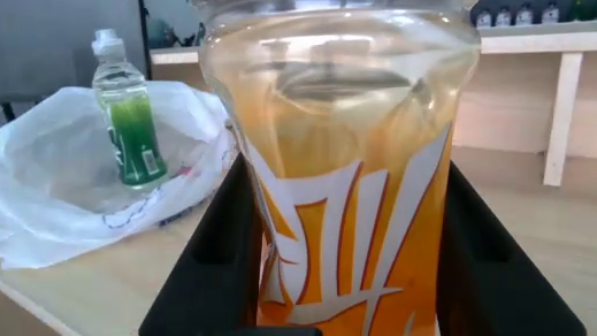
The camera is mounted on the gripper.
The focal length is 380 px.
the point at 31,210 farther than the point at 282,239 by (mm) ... 401
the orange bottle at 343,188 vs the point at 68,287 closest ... orange bottle at 343,188
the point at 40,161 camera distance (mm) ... 563
